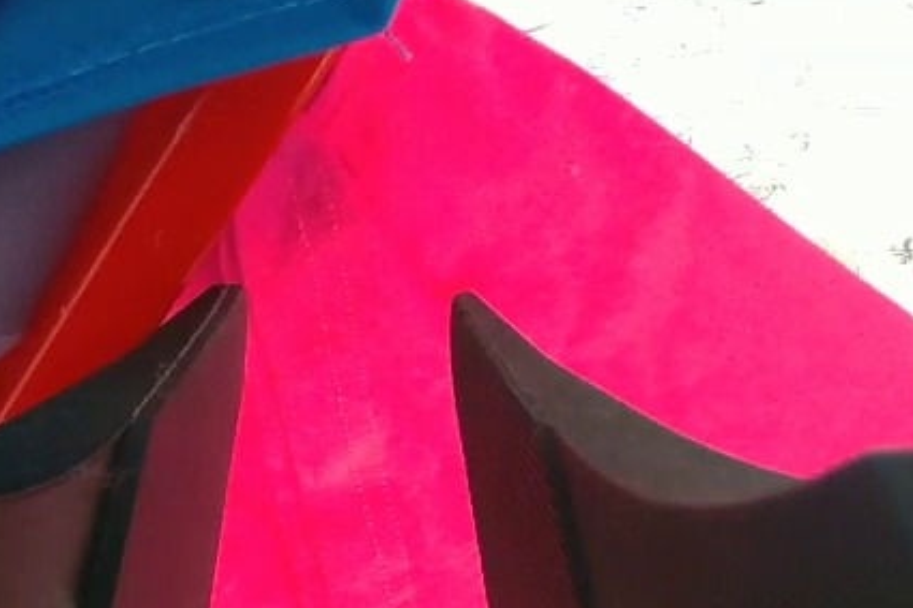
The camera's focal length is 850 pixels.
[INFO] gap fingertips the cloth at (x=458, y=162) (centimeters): 6.3
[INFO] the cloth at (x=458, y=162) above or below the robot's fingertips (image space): above
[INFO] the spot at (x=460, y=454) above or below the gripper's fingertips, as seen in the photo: below
